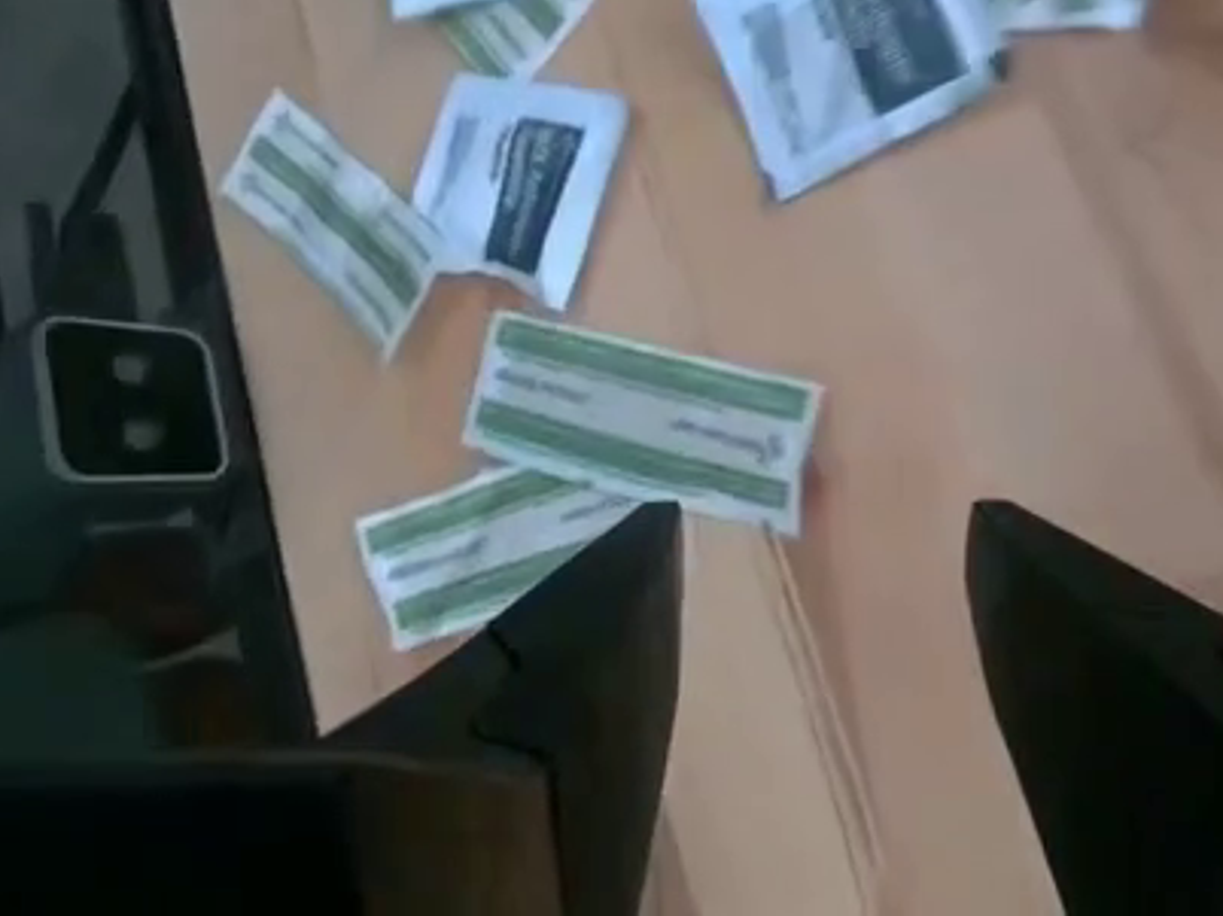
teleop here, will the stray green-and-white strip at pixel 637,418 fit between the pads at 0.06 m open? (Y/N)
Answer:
Y
